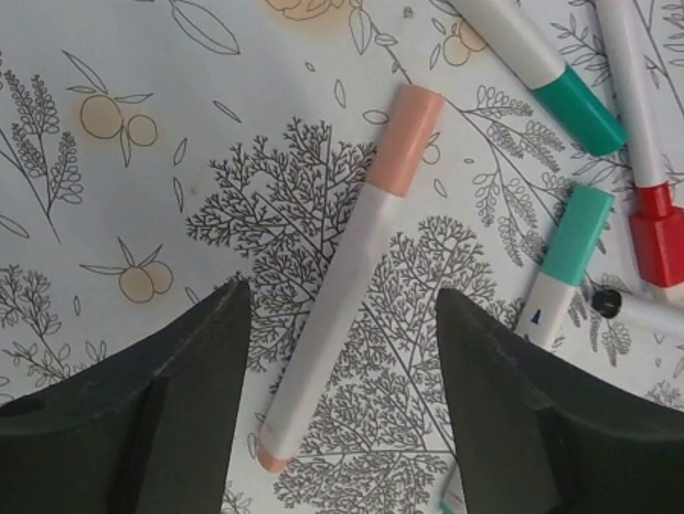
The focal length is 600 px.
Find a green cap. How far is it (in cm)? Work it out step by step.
Location: (590, 205)
Edge pixels: (559, 279), (595, 190)
Apparent size = √((595 - 559)² + (279 - 190)²) = 96 px
Physical size ≈ 2.9 cm
Depth = focal length · physical size / apparent size = 600 · 2.9 / 96 = 18.1 cm
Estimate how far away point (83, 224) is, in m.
0.165
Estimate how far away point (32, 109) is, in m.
0.156
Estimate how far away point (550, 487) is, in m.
0.067
